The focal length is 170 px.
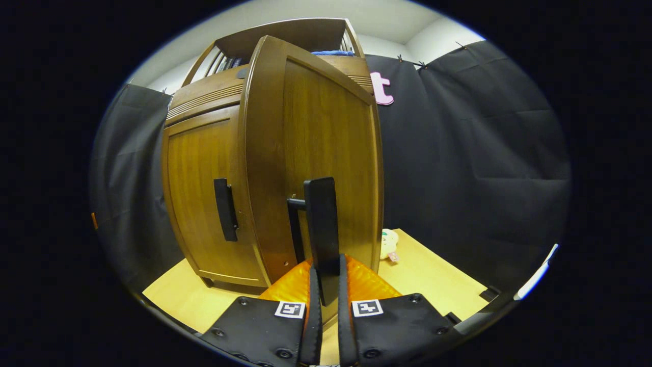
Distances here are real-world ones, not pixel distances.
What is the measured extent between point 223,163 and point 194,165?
5.8cm

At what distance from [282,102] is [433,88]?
44.37 inches

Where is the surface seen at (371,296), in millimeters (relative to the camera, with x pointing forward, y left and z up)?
(69, -25, -69)

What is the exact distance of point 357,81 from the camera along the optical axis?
19.8cm

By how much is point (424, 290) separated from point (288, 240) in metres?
0.37

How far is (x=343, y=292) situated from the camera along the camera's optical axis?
7.5cm

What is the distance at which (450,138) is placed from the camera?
662 mm

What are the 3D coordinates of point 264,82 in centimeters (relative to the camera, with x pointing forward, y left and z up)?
(9.1, 4.7, 8.9)

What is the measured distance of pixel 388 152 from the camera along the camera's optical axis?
74.3 centimetres

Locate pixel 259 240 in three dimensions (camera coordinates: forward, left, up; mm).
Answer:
(103, 49, -43)

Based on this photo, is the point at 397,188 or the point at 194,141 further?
the point at 397,188

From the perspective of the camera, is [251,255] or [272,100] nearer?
[272,100]

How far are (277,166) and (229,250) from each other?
199mm

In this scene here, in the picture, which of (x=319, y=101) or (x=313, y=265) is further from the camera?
(x=319, y=101)

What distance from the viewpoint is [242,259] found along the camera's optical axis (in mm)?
210

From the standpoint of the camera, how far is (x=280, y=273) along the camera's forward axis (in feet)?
0.37

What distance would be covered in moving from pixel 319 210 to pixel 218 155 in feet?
0.62

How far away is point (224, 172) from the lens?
0.20m

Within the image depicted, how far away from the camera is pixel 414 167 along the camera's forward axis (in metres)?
0.75

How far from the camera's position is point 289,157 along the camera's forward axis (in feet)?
0.39

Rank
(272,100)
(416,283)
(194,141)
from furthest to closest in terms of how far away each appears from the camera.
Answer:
(416,283), (194,141), (272,100)

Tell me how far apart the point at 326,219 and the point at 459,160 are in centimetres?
87.4

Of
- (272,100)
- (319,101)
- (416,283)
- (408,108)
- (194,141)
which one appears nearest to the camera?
(272,100)
